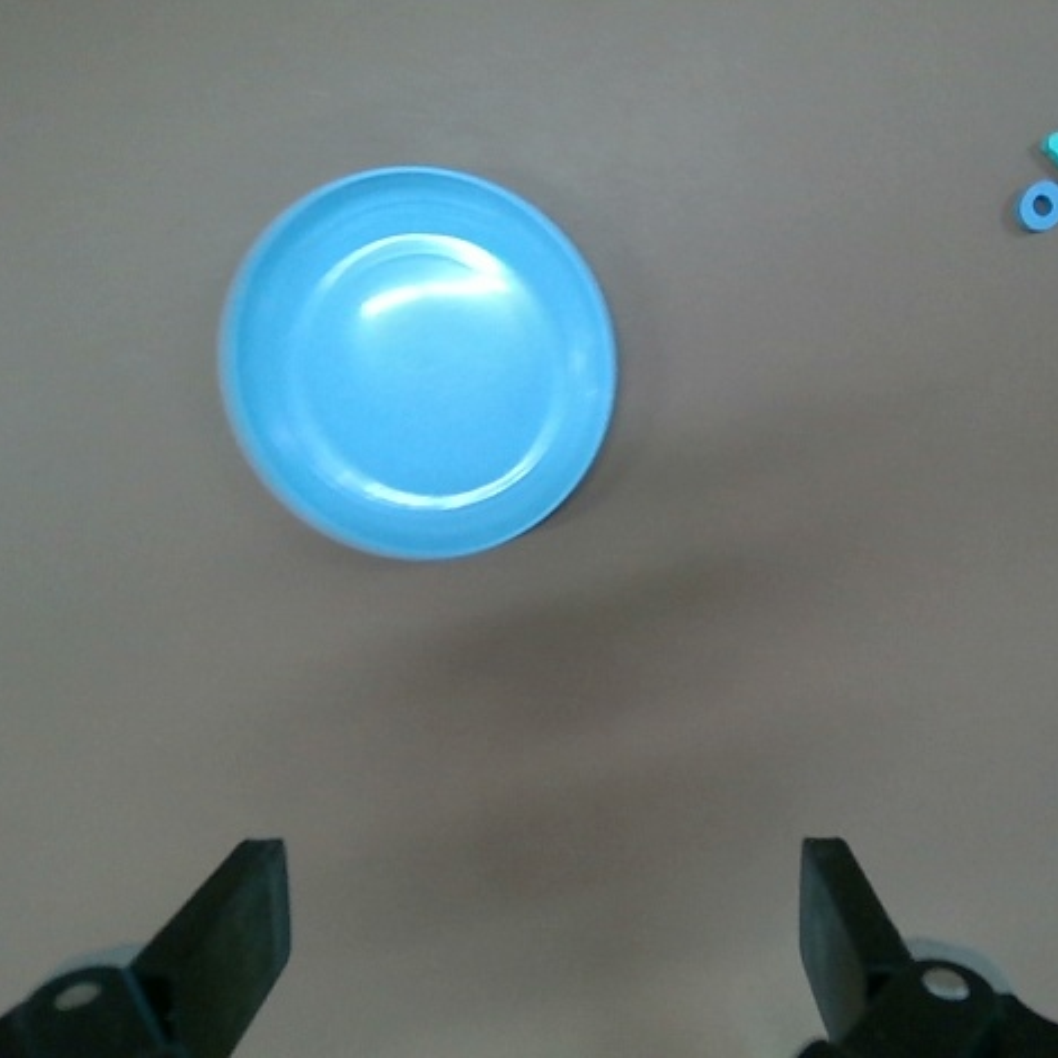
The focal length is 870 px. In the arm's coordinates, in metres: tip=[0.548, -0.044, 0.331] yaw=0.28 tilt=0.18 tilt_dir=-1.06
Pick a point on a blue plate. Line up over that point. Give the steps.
Blue plate: pixel (418, 340)
Where the gripper would land: (558, 494)
Error right in the image ≈ -0.070 m
Error up in the image ≈ 0.081 m
Image right, in the arm's axes = (cos(yaw), sin(yaw)) = (cos(0.28), sin(0.28)) = (0.961, 0.276)
Image up, in the arm's axes = (-sin(yaw), cos(yaw)) = (-0.276, 0.961)
Move = error right × image right + error up × image up = -0.070 × (0.961, 0.276) + 0.081 × (-0.276, 0.961) = (-0.090, 0.059) m
Goal = tip + move = (0.548, -0.044) + (-0.090, 0.059) = (0.458, 0.015) m
Distance to move = √((-0.090)² + 0.059²) = 0.108 m
Lined up already (within 0.02 m)? 0.108 ≥ 0.02, so no
